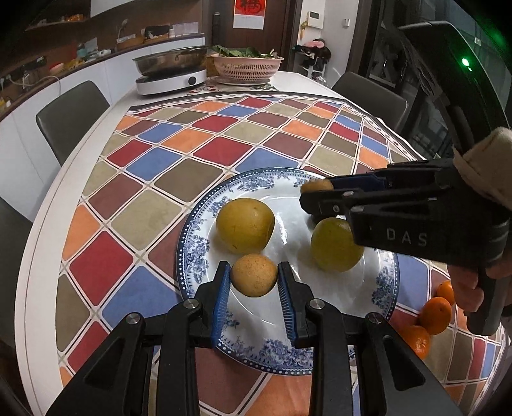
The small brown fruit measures 3 centimetres across.
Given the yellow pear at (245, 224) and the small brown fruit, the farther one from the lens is the yellow pear.
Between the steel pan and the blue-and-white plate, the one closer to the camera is the blue-and-white plate.
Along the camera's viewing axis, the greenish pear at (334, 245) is 14 centimetres out.
